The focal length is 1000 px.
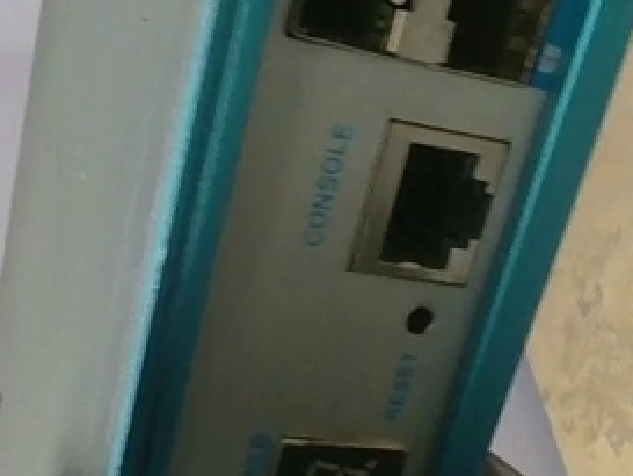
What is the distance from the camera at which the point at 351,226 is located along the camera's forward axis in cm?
9.9

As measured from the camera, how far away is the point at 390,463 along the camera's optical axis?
11.1cm

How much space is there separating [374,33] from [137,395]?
0.136 ft

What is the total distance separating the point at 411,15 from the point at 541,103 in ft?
0.055

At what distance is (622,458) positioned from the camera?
551mm

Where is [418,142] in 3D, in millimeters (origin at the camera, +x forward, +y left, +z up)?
(98, -10, 9)

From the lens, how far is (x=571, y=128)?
0.101m

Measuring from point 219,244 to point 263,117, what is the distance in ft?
0.042

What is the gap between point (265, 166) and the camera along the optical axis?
9.4cm

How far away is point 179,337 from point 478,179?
0.034m

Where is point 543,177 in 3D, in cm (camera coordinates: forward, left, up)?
(10.2, -2.3, 0.6)

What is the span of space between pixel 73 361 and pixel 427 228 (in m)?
0.067

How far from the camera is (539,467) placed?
62.0 cm

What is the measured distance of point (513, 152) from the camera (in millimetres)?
102

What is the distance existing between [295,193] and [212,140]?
1.0cm

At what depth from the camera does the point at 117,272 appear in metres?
0.116

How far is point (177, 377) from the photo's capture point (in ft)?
0.319

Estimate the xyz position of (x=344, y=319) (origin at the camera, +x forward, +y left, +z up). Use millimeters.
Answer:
(103, -3, -8)
